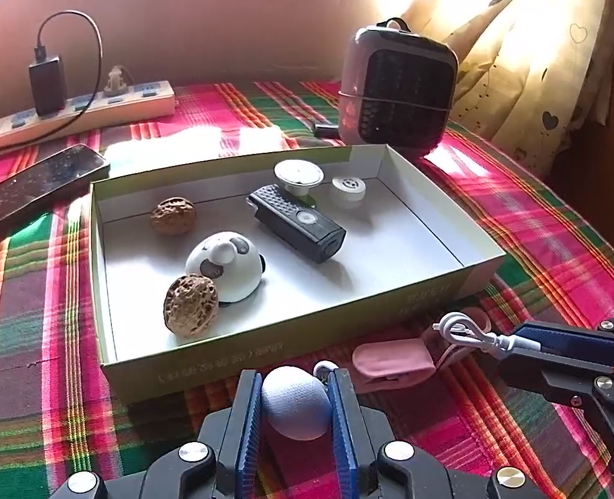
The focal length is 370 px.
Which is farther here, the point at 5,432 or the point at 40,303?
the point at 40,303

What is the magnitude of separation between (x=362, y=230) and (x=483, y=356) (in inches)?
4.82

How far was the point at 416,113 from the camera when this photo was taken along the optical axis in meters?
0.339

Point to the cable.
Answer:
(464, 329)

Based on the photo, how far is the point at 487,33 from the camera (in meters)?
0.543

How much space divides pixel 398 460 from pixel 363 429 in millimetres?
15

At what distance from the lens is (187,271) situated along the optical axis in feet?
0.639

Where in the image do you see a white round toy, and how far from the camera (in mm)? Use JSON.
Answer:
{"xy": [224, 266], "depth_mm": 195}

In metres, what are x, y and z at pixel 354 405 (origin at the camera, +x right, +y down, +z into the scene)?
(0.013, 0.042, 0.094)

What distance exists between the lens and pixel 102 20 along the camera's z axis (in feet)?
1.330

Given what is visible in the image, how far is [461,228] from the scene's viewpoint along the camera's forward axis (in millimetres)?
251

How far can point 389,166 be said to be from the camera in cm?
31.1

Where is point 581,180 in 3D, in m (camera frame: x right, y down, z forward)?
(0.773, -0.217, 0.818)

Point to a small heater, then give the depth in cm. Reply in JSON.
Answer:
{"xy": [395, 90], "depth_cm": 32.3}

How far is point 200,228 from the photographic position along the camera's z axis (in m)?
0.242

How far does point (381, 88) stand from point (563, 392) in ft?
0.970

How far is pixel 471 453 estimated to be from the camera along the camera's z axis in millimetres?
151

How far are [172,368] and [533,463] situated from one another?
0.626ft

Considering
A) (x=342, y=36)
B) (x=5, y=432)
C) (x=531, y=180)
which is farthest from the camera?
(x=342, y=36)

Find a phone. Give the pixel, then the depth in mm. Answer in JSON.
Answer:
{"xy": [24, 197], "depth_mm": 231}

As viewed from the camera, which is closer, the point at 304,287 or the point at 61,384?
the point at 61,384

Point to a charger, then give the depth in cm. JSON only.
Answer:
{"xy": [48, 86], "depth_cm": 31.5}

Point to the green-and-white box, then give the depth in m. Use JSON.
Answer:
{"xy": [293, 350], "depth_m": 0.172}
